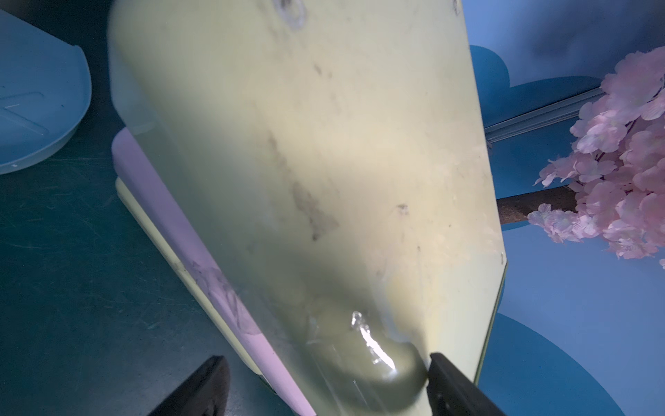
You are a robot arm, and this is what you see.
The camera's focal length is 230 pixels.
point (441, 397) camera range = 80mm.
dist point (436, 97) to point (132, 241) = 257mm.
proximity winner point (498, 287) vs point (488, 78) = Point (498, 287).
